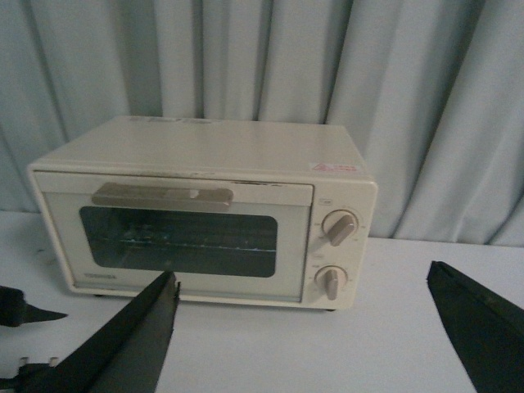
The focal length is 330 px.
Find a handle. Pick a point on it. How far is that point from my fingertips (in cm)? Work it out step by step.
Where the fingertips would meet: at (288, 273), depth ≈ 10.0 cm
Handle: at (113, 194), depth ≈ 30.4 cm
Forward = object depth − fingertip depth = 30.4 − 10.0 = 20.4 cm
Right of the fingertips ≈ -14.7 cm
Down from the fingertips ≈ -2.8 cm
Distance = √(forward² + right² + down²) = √(20.4² + (-14.7)² + (-2.8)²) = 25.3 cm
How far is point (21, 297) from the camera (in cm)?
27.1
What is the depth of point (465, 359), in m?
0.085
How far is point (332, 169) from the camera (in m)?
0.329
